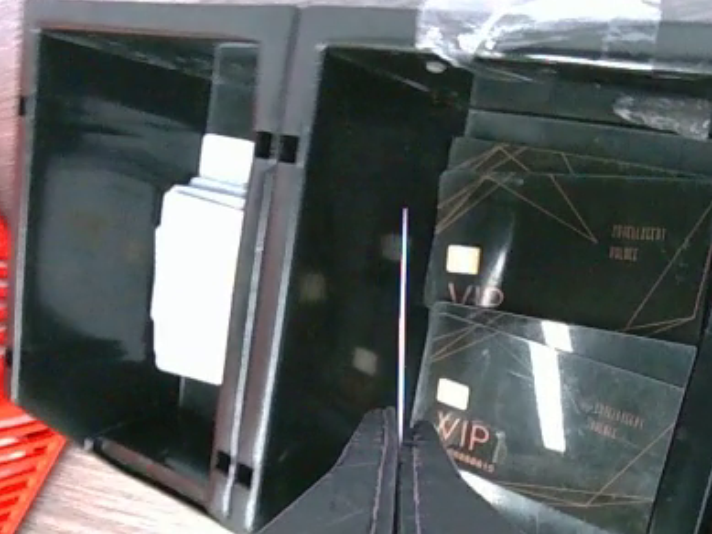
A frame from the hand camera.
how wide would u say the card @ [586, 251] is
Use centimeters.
4.2 centimeters
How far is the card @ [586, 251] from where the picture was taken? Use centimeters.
20.7 centimeters
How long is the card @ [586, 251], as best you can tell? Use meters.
0.082 meters
